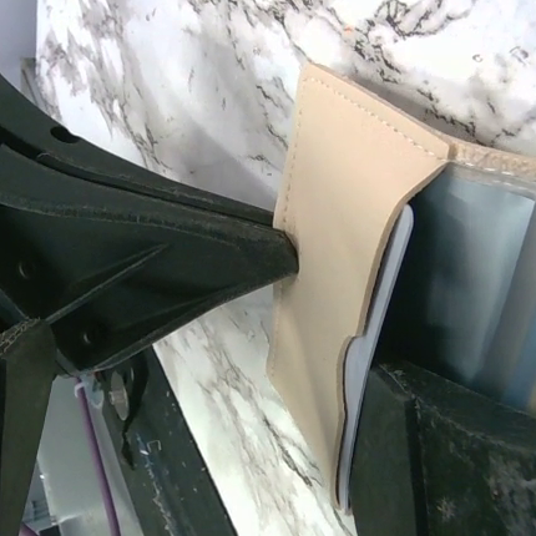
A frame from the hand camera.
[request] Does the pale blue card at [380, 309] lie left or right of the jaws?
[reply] Hmm, right.
